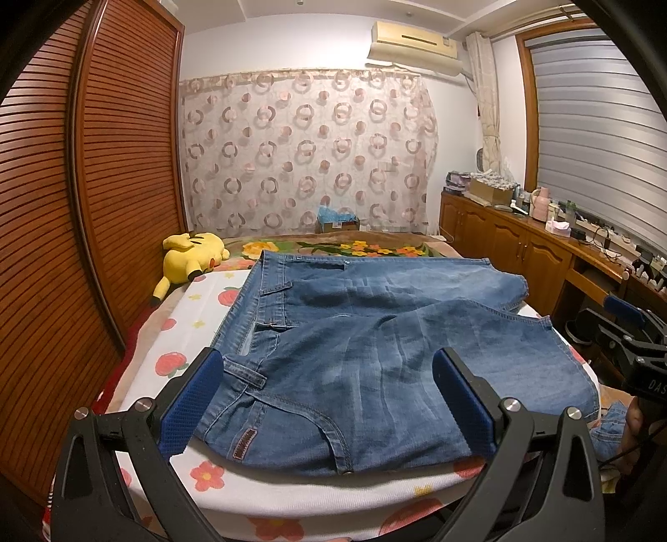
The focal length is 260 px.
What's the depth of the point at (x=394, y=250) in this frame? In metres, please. 1.39 m
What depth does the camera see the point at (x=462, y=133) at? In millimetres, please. 1928 mm
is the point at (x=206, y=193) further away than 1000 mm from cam yes
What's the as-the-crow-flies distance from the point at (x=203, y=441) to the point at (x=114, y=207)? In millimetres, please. 851 mm
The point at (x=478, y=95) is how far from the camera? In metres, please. 1.57 m
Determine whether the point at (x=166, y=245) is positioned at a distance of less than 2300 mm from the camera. yes
